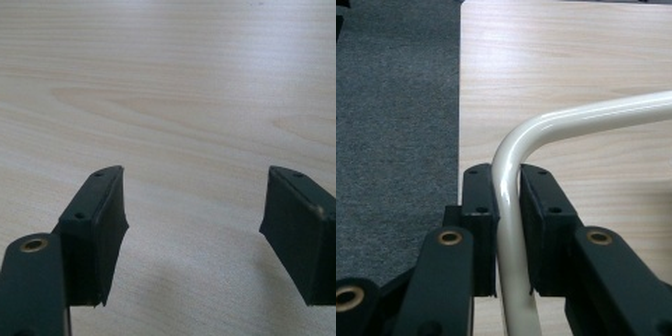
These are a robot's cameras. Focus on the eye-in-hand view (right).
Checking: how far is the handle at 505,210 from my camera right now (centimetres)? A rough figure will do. About 9 centimeters.
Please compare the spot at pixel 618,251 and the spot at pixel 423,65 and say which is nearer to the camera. The spot at pixel 618,251 is nearer.
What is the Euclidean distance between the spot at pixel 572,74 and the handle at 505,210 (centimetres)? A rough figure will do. My estimate is 29 centimeters.
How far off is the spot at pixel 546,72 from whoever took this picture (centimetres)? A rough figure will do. About 34 centimeters.
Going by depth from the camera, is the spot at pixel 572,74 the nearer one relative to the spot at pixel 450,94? yes
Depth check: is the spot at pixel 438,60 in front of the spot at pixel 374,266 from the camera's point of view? no
